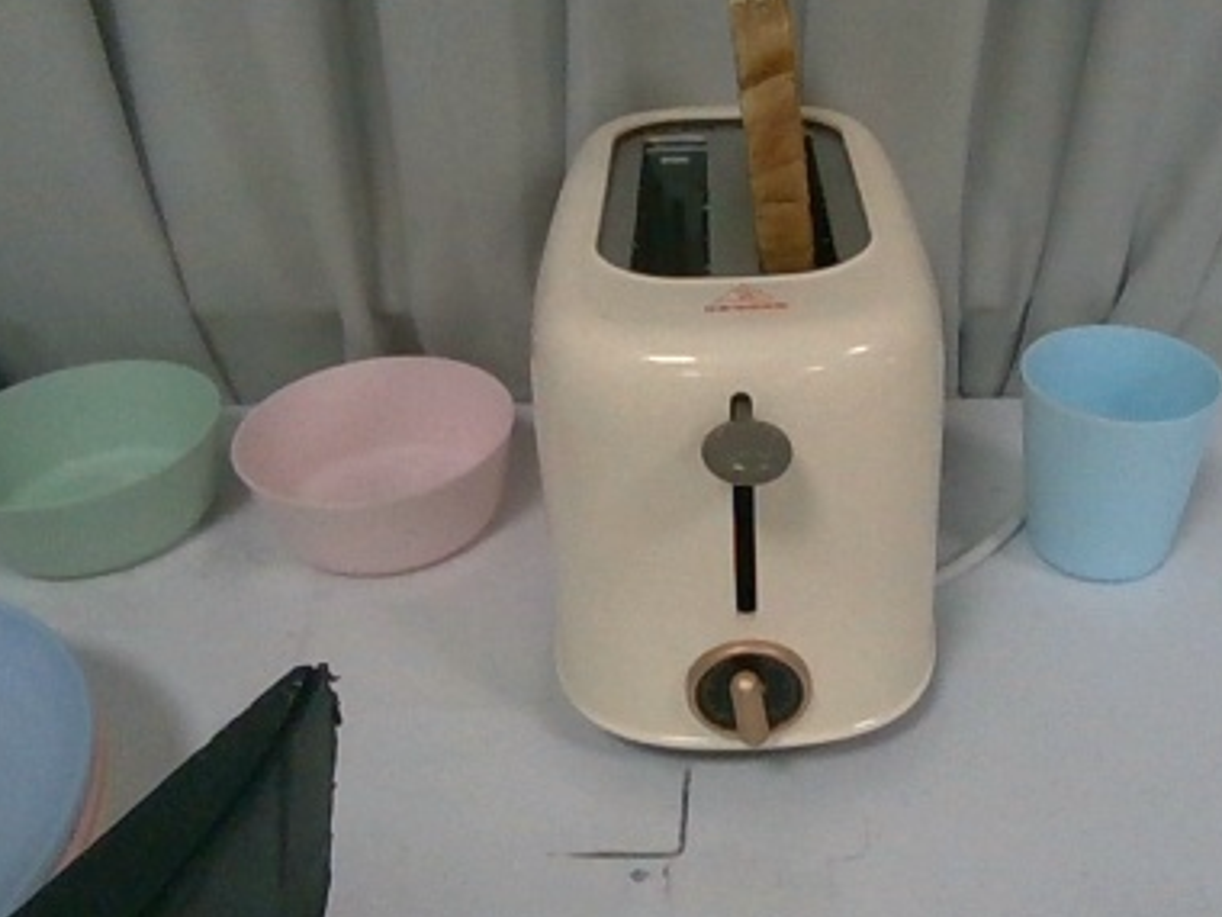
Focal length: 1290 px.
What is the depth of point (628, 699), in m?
0.419
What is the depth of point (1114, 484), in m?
0.485
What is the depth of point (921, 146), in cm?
53.9
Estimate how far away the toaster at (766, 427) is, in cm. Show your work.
Actual size: about 12.4 cm
Edge pixels: (535, 427), (940, 427)
Apparent size = 940 - 535 = 405 px
Distance = focal length * actual size / apparent size = 1290 * 12.4 / 405 = 39.5 cm
